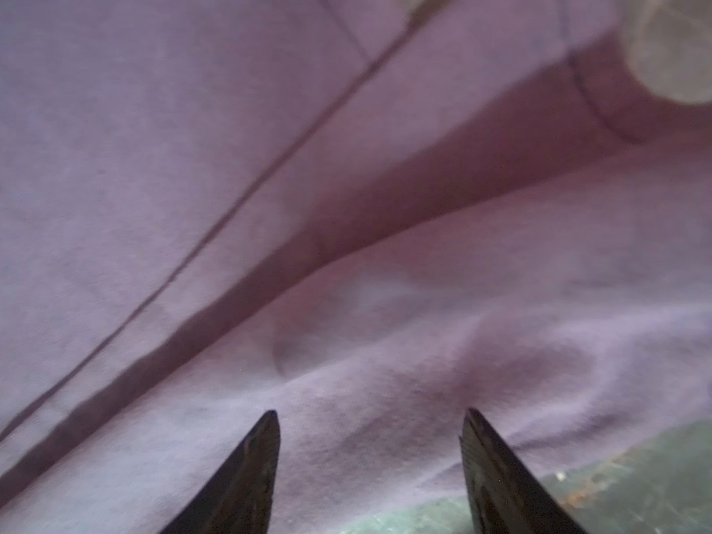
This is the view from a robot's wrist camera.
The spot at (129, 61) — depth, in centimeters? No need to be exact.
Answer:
10 cm
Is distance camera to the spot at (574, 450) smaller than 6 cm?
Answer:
No
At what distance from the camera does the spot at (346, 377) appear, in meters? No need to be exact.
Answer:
0.12 m
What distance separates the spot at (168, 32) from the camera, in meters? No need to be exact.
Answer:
0.09 m
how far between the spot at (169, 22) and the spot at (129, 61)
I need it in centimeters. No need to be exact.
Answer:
2 cm
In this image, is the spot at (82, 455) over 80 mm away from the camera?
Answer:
Yes
